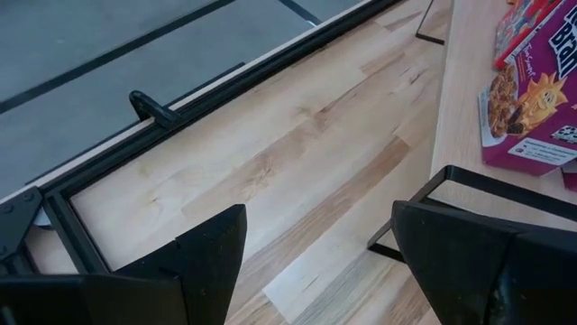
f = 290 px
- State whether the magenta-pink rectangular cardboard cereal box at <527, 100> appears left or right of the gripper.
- right
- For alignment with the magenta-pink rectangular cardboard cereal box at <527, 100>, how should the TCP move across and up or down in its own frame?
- right: 14.5 centimeters, up: 3.0 centimeters
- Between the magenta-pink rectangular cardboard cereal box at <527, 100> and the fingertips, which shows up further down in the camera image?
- the fingertips
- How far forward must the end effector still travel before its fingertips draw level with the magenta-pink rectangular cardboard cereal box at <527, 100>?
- 9.7 centimeters
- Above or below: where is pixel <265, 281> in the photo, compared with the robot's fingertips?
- below
